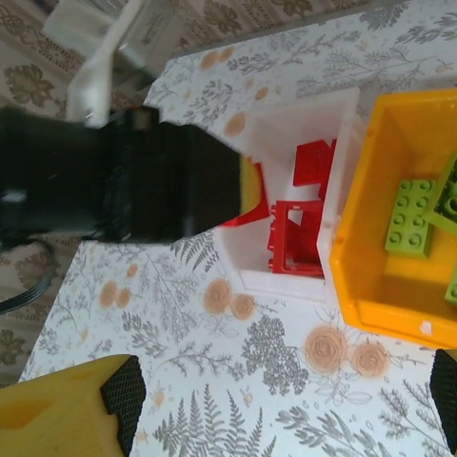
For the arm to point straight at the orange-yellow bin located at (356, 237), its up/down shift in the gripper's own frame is 5.2 centimeters down.
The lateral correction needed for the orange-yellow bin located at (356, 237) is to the right.
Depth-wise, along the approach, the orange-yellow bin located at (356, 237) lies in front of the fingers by 17.8 centimeters.
